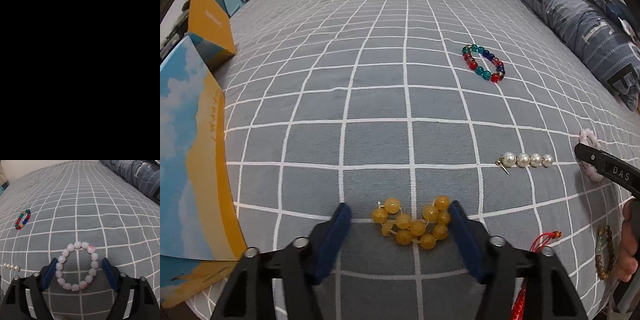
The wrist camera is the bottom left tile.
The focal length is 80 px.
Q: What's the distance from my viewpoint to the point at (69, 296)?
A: 8.7 centimeters.
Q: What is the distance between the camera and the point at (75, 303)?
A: 8.2 centimeters.
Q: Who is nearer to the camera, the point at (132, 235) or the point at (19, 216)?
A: The point at (132, 235).
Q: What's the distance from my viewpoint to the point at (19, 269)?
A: 10.3 centimeters.
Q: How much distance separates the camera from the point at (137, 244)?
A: 11.5 centimeters.
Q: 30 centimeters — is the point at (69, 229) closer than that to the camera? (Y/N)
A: Y.
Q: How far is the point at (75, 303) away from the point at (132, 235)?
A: 15.6 centimeters.
